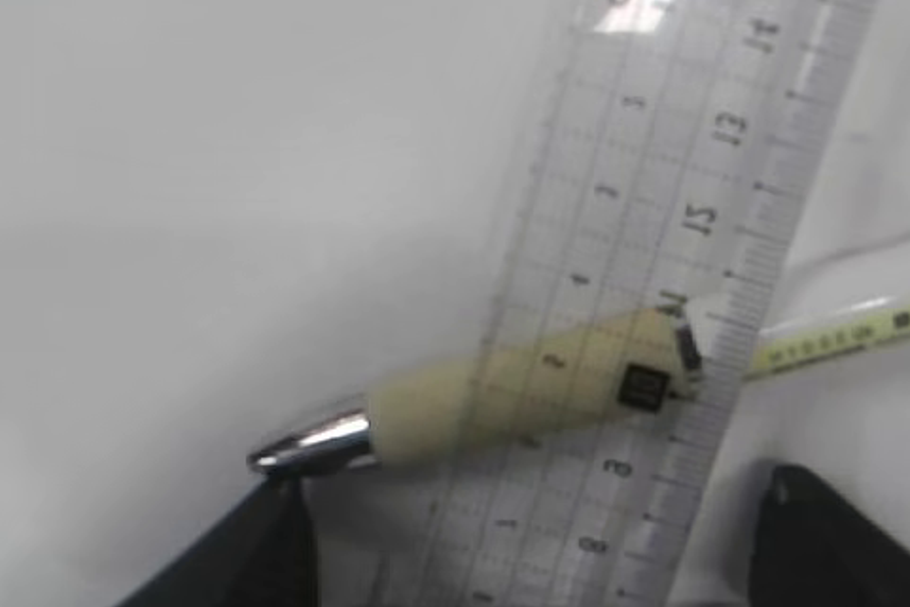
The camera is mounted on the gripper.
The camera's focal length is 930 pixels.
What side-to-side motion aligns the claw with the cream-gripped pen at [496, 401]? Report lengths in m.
Left: 0.004 m
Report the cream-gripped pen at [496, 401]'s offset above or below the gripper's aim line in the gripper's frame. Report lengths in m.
Up: 0.019 m
